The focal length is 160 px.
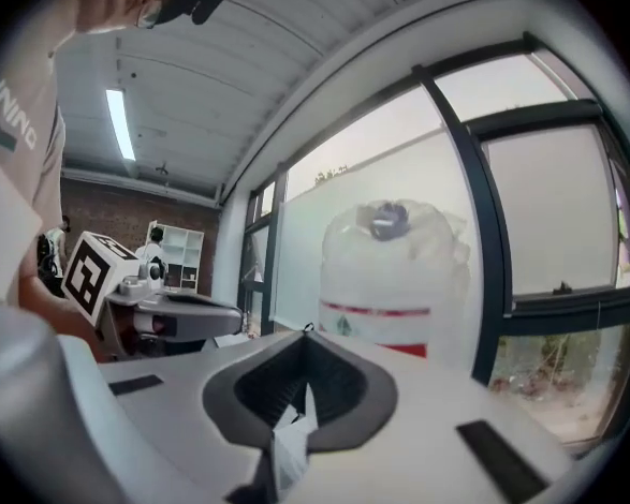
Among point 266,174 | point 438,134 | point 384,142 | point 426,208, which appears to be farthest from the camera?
point 266,174

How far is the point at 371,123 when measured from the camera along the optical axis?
3.398 feet

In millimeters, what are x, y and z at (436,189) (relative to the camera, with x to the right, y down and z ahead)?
(624, -319, 694)

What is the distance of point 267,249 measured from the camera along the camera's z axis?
1712 millimetres

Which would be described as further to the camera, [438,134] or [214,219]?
[214,219]

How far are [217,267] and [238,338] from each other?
139.6cm

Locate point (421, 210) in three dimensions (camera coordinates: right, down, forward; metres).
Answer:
(0.153, -0.059, 0.206)

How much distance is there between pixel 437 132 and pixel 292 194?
1.43 metres

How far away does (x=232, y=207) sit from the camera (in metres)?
2.39

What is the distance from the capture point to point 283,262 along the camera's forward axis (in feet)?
5.38

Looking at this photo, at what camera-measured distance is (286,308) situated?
1.50 m

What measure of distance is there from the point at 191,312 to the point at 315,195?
4.635 feet

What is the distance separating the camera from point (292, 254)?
1.54 metres

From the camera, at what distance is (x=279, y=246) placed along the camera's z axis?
1.72 meters

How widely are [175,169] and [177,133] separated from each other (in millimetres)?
990

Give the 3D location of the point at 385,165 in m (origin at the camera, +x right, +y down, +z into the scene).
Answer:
(0.458, -0.552, 0.924)

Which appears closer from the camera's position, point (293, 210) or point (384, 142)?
point (384, 142)

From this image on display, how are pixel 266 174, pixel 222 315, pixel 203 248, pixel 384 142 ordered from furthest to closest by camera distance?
pixel 203 248
pixel 266 174
pixel 384 142
pixel 222 315

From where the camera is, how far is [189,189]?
8.801ft

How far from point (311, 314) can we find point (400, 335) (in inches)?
45.24

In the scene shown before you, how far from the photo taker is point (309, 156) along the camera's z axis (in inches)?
63.16

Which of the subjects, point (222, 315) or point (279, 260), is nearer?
point (222, 315)

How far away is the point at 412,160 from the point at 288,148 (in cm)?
138.6
